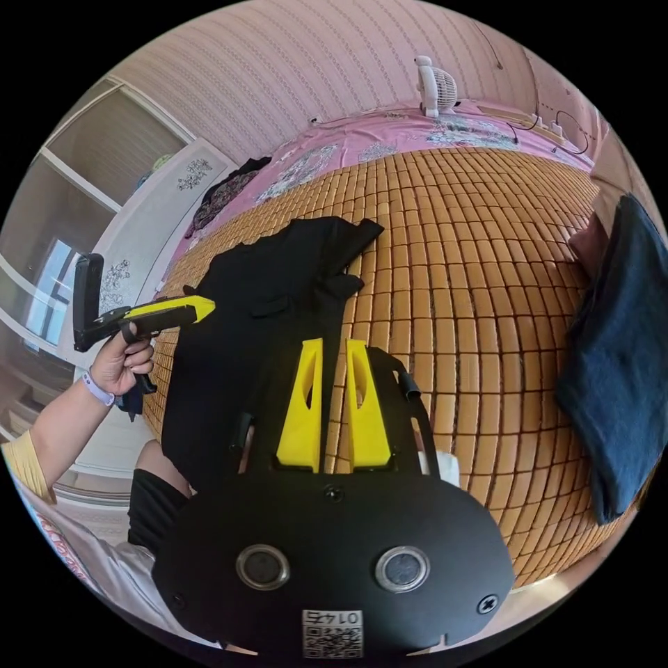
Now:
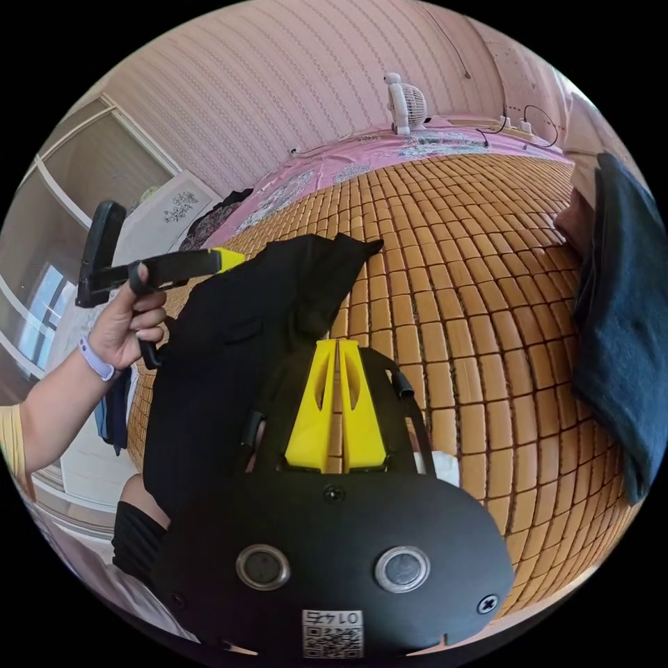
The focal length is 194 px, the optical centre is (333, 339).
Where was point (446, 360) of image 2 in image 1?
[453, 353]
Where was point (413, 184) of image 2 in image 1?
[440, 176]
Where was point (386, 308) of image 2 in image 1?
[407, 300]
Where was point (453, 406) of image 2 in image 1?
[454, 393]
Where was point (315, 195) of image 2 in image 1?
[340, 173]
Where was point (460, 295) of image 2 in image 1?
[473, 296]
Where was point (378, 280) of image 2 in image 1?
[401, 271]
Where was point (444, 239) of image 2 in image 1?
[466, 239]
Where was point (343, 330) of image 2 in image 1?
[367, 314]
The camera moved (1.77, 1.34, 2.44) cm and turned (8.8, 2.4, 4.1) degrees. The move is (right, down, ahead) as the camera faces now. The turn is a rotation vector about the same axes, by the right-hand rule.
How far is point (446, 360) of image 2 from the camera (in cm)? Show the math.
Same point in image 1: (453, 353)
Lens distortion: too large to triangulate
Depth by eye ~ 13.6 cm
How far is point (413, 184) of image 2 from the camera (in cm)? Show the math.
Same point in image 1: (440, 176)
Lens distortion: too large to triangulate
Depth by eye ~ 26.3 cm
